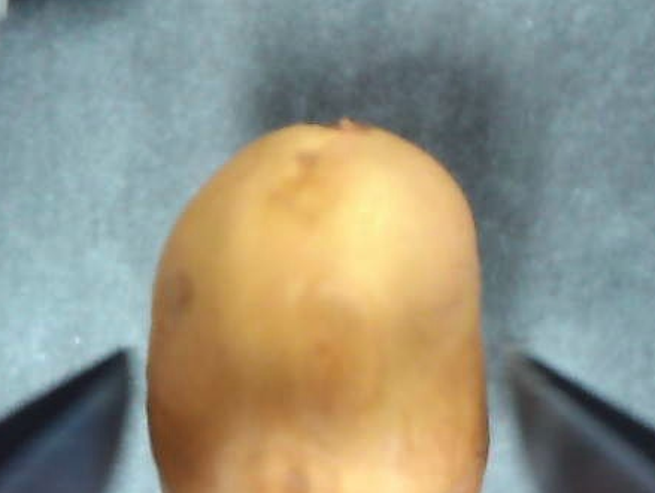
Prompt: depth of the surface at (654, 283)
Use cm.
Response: 14.7

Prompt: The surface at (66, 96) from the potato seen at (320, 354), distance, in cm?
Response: 10.6

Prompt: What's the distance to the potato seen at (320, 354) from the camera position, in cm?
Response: 9.3

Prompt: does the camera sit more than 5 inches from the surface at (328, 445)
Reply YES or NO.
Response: NO

